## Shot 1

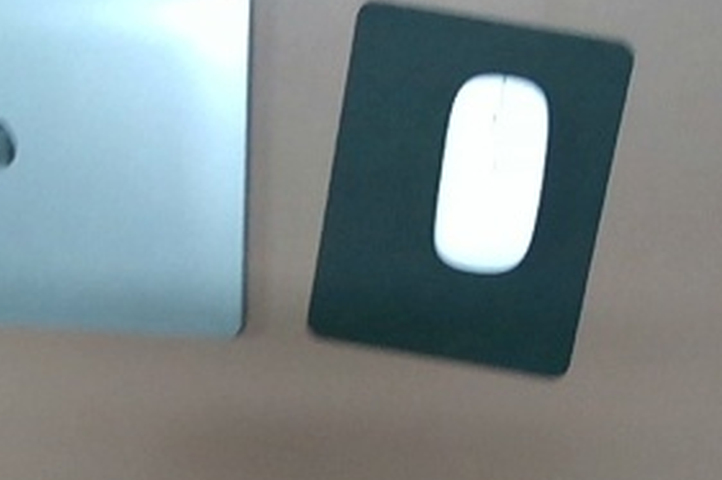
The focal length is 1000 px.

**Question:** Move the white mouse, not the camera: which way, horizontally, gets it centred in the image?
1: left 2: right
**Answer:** 1

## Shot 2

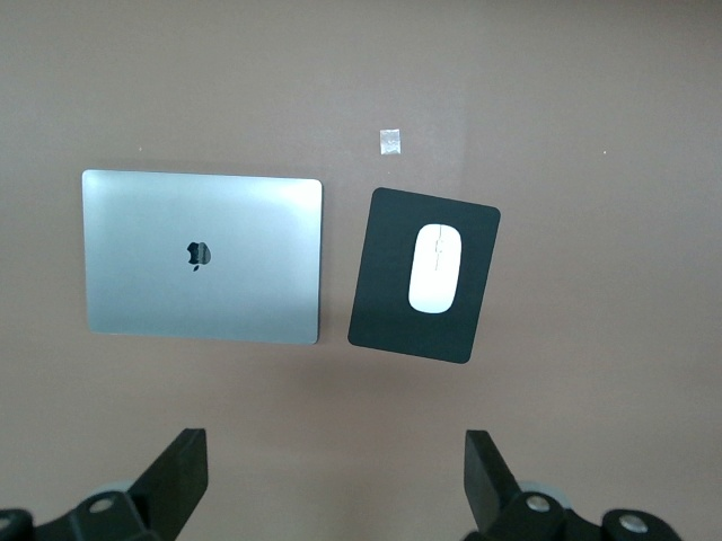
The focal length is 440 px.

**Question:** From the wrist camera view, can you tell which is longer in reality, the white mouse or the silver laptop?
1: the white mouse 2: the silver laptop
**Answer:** 2

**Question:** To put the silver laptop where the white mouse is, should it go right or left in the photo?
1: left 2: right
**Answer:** 2

